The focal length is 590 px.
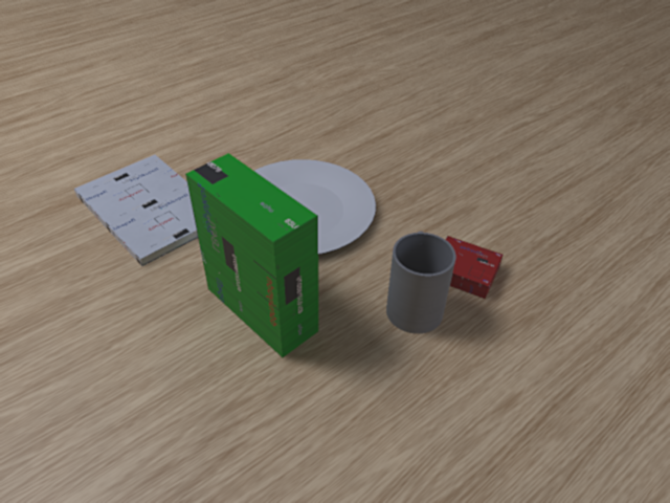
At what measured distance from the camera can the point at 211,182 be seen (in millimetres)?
693

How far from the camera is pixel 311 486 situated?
642mm

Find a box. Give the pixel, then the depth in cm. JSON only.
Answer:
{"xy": [258, 250], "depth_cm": 66.0}

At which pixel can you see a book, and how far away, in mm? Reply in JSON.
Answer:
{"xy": [142, 208], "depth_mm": 952}

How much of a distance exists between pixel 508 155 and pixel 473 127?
0.11 meters

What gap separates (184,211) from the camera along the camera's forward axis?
3.110ft

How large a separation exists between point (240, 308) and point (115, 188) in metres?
0.36

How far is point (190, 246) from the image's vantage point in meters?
0.91

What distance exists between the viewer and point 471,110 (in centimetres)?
121.8

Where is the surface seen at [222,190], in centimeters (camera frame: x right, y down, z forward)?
(-13.0, -7.1, 68.3)

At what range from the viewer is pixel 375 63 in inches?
53.65

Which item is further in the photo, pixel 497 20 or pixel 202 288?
pixel 497 20

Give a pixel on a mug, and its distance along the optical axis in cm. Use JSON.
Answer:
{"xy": [419, 291], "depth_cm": 73.9}

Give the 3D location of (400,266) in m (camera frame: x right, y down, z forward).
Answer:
(0.081, 0.019, 0.730)

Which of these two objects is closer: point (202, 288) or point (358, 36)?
point (202, 288)

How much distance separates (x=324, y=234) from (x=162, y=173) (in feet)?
1.03

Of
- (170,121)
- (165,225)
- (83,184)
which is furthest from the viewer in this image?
(170,121)

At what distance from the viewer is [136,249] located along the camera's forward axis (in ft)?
2.89

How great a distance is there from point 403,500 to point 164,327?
0.38 m

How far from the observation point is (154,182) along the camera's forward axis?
1.00 meters
